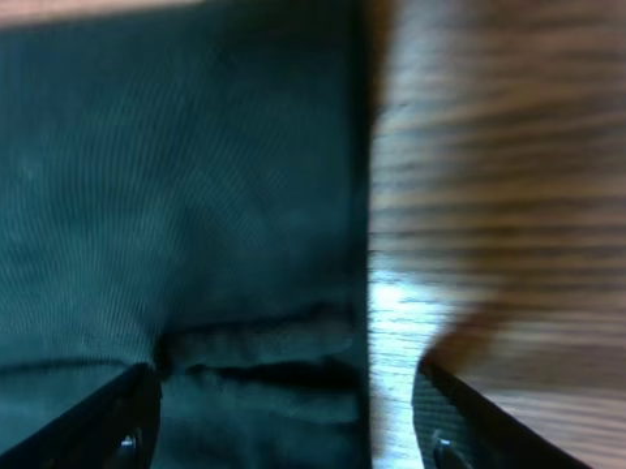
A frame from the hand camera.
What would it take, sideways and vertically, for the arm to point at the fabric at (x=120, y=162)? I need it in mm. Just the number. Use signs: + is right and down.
(-34, -48)

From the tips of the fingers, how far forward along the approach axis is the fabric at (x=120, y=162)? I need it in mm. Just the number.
14

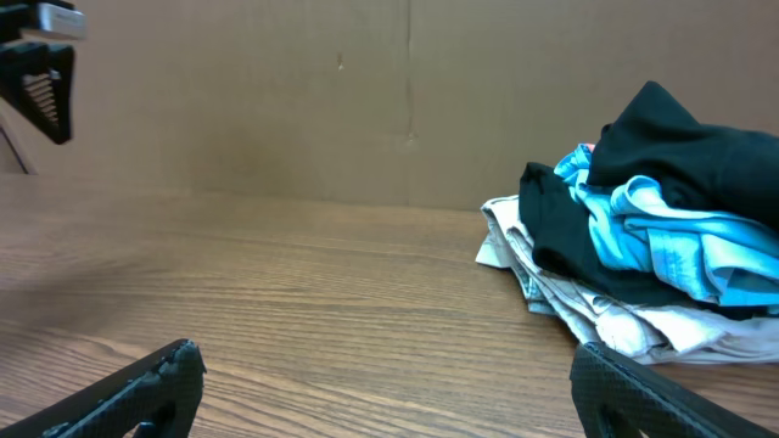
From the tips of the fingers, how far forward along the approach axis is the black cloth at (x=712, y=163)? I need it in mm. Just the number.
214

